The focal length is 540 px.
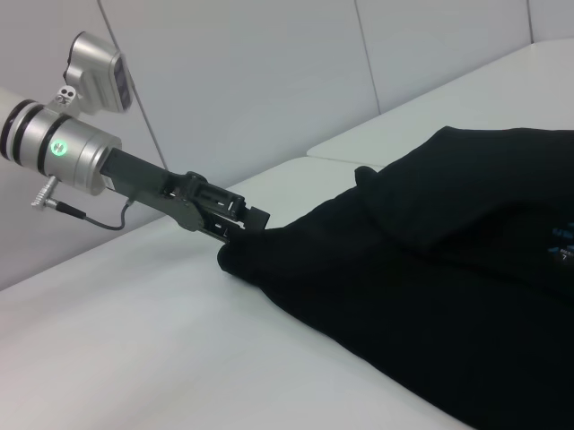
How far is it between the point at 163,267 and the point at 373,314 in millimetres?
288

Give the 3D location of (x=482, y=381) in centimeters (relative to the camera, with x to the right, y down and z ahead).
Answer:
(10.4, 9.1, 30.2)

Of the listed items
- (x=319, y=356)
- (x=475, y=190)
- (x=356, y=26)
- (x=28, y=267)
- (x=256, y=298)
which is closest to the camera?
(x=319, y=356)

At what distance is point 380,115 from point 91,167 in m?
0.583

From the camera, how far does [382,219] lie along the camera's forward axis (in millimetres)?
539

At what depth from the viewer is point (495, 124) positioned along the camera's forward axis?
2.345 ft

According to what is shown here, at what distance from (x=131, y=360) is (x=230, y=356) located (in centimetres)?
9.2

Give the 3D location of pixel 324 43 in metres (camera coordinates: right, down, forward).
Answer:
(0.050, -0.275, 0.864)

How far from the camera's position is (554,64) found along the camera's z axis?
3.002 ft

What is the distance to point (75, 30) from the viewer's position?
0.686 metres

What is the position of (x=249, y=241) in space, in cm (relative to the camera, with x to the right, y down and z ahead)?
(-4.3, 2.5, 55.1)

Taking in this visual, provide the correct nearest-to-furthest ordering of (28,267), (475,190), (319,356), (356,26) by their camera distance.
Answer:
1. (319,356)
2. (475,190)
3. (28,267)
4. (356,26)

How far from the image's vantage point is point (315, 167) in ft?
2.551

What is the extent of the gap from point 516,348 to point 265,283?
0.225 m

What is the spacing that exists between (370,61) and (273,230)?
0.472 m

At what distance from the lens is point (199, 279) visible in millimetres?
540

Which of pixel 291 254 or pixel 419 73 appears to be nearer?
pixel 291 254

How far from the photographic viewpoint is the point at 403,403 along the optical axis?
305mm

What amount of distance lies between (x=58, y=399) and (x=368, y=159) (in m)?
0.475

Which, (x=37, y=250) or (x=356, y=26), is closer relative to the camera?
(x=37, y=250)

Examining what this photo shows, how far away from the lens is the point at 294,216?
2.048 ft

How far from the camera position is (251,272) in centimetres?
50.2

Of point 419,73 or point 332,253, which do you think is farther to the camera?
point 419,73
